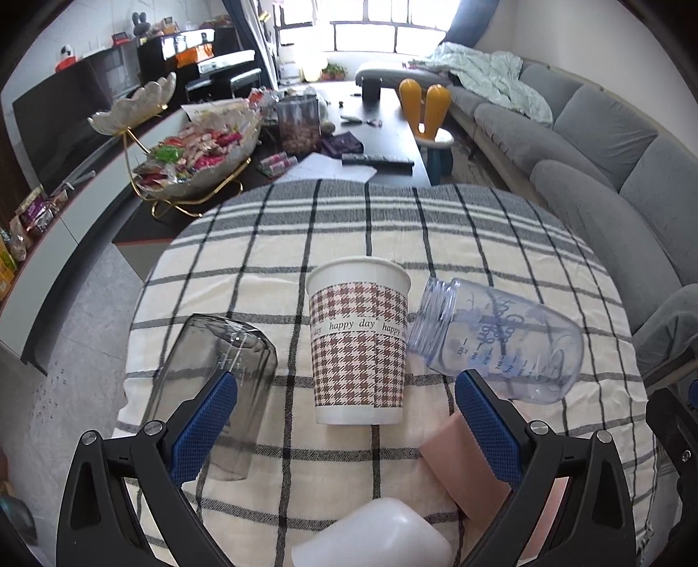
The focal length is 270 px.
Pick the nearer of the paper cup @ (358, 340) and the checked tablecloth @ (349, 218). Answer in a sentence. The paper cup is closer.
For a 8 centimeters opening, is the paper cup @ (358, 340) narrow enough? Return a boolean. True
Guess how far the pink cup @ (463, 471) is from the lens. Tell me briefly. Depth: 10.7 centimeters.
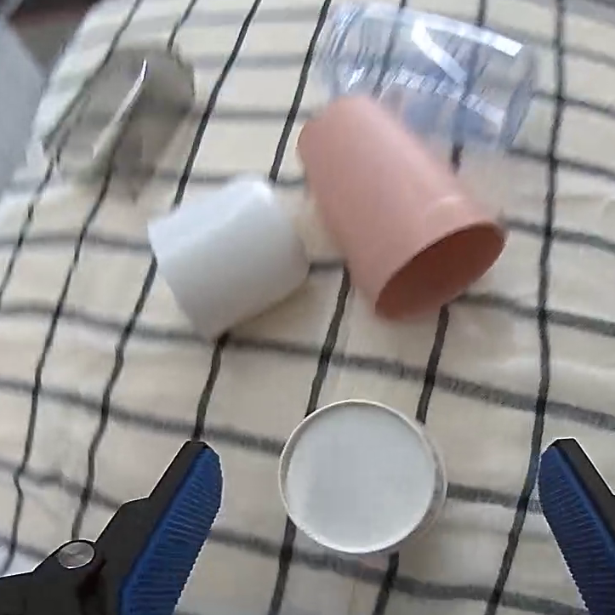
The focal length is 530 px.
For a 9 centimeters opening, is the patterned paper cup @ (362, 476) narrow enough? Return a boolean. True
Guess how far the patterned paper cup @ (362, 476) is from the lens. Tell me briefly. Depth: 16.5 centimeters.
